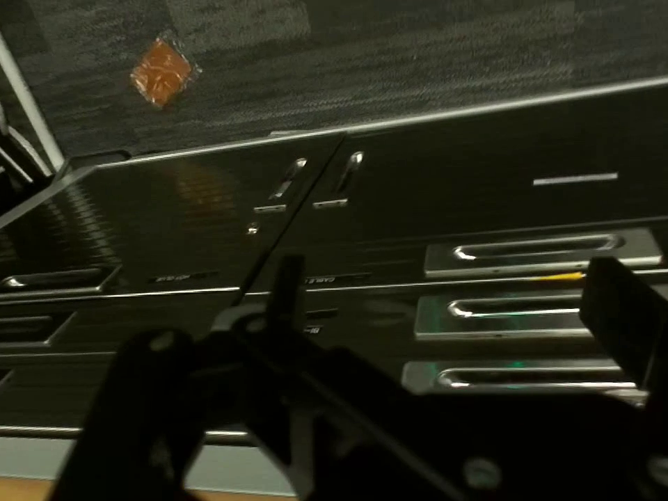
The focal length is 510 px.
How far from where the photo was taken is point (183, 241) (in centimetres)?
70.1

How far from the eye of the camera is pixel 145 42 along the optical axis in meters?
1.216

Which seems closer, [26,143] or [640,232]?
[640,232]

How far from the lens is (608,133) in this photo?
72.5 centimetres

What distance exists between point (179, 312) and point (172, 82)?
35.05 inches

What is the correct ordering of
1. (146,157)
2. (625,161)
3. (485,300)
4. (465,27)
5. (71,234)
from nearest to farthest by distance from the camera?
(485,300) → (625,161) → (71,234) → (465,27) → (146,157)

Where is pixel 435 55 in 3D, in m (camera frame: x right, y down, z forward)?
(0.217, -0.415, 1.079)

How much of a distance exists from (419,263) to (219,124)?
0.911 meters

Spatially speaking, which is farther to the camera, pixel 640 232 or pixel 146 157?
pixel 146 157

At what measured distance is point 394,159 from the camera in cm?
81.7

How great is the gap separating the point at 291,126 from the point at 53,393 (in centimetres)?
90.2

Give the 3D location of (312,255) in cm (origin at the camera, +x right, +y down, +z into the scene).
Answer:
(-2.4, 0.6, 58.4)

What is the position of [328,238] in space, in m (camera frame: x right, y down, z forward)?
(-0.006, -0.015, 0.614)

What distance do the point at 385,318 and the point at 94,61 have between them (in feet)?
3.799

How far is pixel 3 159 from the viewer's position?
1485mm

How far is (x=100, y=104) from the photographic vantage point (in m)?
1.333

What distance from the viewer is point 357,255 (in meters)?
0.564

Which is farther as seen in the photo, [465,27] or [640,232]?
[465,27]

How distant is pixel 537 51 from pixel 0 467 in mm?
1082

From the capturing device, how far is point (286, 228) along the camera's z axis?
0.665 m

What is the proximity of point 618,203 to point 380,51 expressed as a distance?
70.8 cm

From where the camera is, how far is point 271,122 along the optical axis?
49.15 inches

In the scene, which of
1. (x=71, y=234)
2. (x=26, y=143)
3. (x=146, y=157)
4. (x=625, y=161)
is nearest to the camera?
(x=625, y=161)
